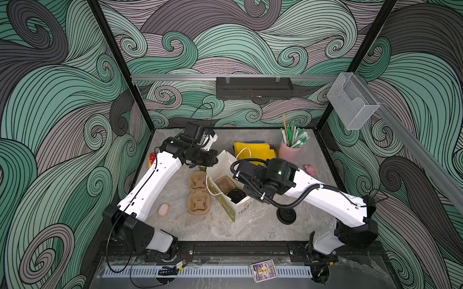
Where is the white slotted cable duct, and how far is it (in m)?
(218, 271), 0.711 m
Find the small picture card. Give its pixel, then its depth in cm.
(262, 270), 69.3 cm
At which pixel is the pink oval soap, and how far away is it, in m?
(163, 209), 0.848 m
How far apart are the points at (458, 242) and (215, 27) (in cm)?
114.1
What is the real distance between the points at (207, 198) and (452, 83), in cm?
95.4
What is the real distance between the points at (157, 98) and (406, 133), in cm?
122.0
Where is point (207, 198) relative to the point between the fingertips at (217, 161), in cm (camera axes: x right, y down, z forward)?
-5.5, 19.0, 9.5
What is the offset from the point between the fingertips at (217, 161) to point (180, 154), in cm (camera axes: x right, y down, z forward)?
-9.1, -4.8, -25.1
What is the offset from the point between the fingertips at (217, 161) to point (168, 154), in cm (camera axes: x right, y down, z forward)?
-12.3, -4.8, -25.8
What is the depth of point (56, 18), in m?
0.576
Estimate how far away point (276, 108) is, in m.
1.160
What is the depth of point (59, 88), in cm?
58.5
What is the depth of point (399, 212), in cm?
69.5
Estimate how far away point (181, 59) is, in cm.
91.3
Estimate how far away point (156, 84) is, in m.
1.023
